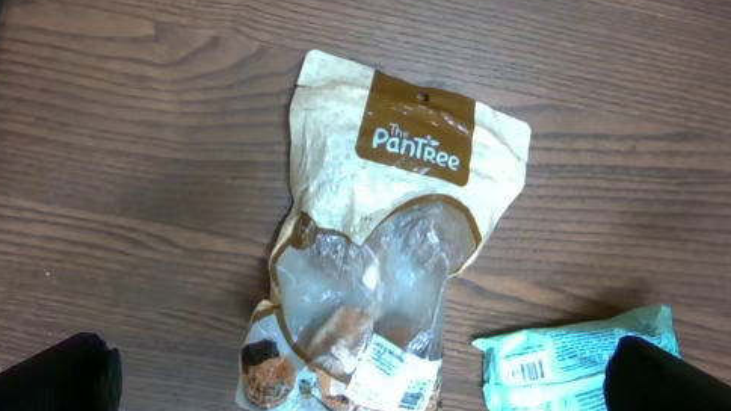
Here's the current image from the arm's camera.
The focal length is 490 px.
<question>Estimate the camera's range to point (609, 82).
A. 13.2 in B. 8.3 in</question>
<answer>A.</answer>
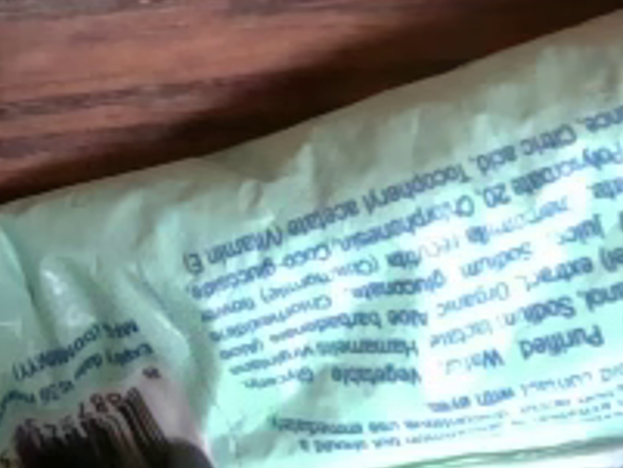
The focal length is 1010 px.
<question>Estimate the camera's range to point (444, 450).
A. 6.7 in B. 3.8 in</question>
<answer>B.</answer>
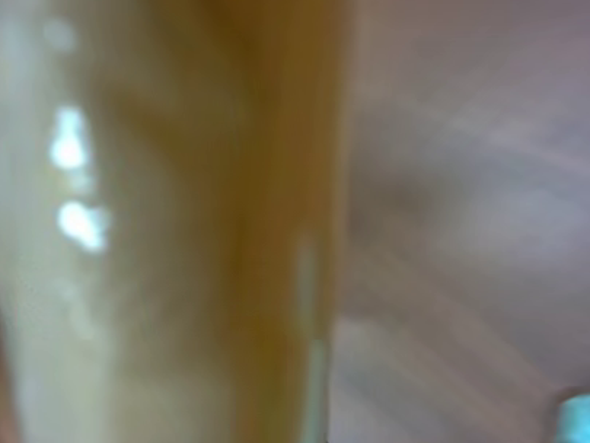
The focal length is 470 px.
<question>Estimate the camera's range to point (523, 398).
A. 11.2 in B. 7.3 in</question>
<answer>A.</answer>
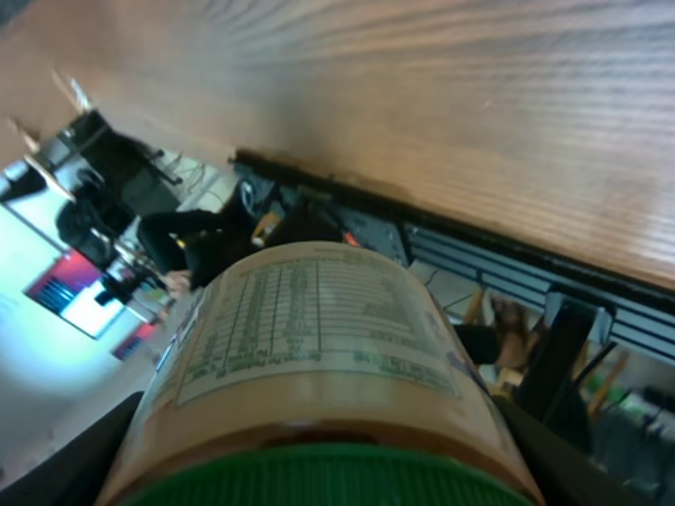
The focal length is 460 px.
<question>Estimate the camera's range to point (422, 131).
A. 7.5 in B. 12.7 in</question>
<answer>B.</answer>
